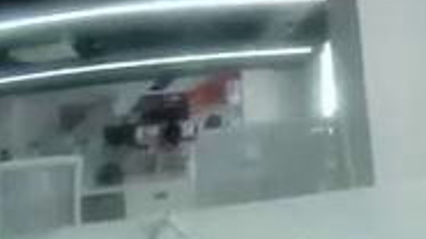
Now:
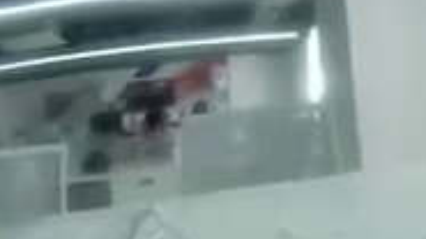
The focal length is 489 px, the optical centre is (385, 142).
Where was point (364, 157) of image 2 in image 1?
[378, 171]
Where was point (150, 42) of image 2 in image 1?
[164, 56]
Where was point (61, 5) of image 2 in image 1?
[75, 18]
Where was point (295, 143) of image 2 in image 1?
[310, 158]
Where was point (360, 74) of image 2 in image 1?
[373, 88]
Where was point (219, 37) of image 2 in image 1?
[233, 52]
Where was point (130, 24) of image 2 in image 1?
[144, 37]
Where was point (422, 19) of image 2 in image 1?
out of view
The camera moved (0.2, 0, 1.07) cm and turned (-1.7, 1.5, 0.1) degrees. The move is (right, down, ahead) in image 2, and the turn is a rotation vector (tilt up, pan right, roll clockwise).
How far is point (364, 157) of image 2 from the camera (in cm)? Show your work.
Same point in image 1: (378, 171)
Lens distortion: small
With the camera's turn undone = (378, 171) rotated by (1.7, -1.5, -0.1) degrees = (365, 156)
Parallax in x = 365 − 364 = 1 px, too small to triangulate
Depth ≈ 326.2 cm
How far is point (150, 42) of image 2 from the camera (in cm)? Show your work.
Same point in image 1: (164, 56)
Lens distortion: too large to triangulate
Depth ≈ 417.9 cm
